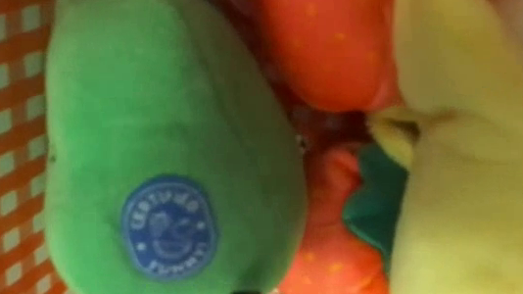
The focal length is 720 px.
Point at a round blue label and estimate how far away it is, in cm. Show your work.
Position in the image: (166, 211)
Opposite edges: (155, 178), (182, 278)
Apparent size = sqrt((182 - 155)**2 + (278 - 178)**2) = 104 px
True size ~ 2.3 cm
Depth = focal length * true size / apparent size = 720 * 2.3 / 104 = 15.9 cm
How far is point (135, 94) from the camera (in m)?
0.156
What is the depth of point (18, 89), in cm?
18.3
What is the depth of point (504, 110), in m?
0.145
